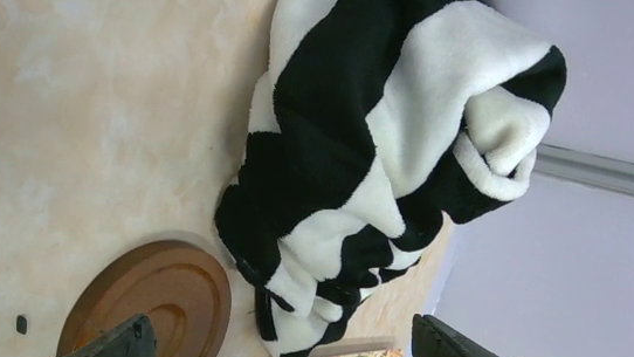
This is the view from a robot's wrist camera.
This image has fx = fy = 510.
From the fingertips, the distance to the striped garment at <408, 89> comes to 170 millimetres.
